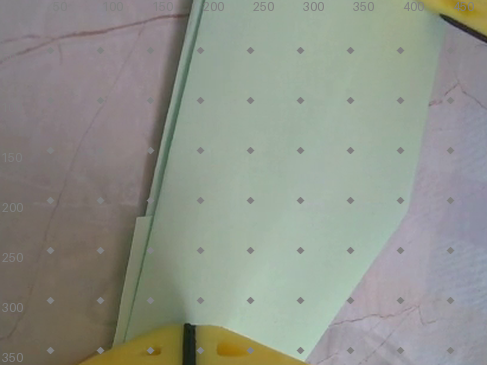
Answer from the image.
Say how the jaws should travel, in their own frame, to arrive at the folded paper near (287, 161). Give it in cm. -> Travel 2.2 centimeters to the right, 3.0 centimeters up and 2.5 centimeters forward.
